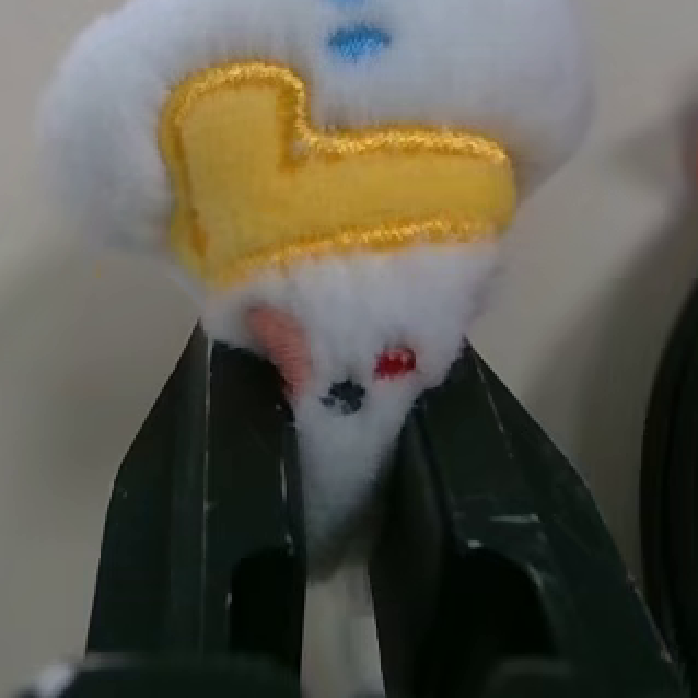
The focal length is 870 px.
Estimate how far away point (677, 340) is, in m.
0.13
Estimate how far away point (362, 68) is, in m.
0.07
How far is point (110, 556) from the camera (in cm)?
6.2
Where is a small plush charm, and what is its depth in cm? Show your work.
Position in the image: (316, 132)
Opposite edges: (58, 72), (481, 297)
Apparent size = sqrt((481 - 58)**2 + (297 - 72)**2) = 479 px
Physical size ~ 4.3 cm
Distance = focal length * physical size / apparent size = 870 * 4.3 / 479 = 7.8 cm
